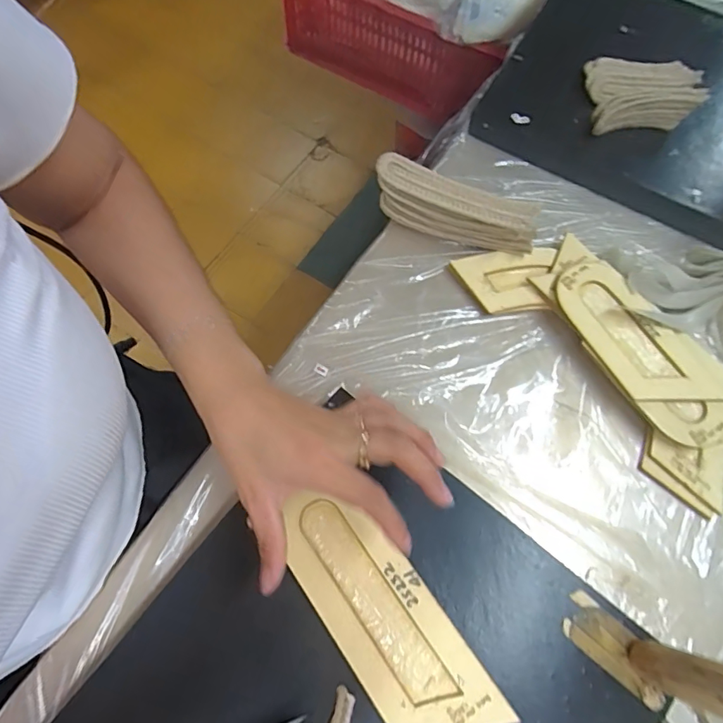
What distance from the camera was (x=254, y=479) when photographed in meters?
0.289

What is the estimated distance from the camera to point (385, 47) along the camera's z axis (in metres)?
0.959

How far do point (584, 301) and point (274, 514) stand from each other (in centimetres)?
31.9

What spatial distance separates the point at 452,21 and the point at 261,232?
2.299ft

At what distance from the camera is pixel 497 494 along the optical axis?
372 mm

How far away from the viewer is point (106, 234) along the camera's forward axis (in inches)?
12.61

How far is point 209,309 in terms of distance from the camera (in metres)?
0.339

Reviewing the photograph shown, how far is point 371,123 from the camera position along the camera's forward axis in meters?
1.340

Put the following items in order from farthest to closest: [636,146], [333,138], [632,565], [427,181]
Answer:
[333,138] → [636,146] → [427,181] → [632,565]

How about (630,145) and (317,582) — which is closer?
(317,582)

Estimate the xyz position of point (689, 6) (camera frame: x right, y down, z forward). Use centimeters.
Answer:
(40.4, -43.8, 61.2)

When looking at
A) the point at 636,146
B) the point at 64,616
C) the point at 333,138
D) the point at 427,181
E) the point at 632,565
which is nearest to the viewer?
the point at 64,616

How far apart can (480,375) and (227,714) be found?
0.304 meters

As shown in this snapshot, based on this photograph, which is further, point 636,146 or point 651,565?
point 636,146

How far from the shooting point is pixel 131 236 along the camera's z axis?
0.330 metres

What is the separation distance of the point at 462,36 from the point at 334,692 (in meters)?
0.933

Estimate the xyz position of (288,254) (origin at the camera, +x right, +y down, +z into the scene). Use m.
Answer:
(-0.197, -0.288, 1.302)

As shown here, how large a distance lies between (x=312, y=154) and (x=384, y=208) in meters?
1.081

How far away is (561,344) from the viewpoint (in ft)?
1.395

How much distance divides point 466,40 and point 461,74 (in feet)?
0.265

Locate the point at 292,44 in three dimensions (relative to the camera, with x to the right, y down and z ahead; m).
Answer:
(-0.152, -0.692, 1.075)

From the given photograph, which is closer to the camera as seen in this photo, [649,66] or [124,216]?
[124,216]

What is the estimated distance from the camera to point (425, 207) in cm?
44.2
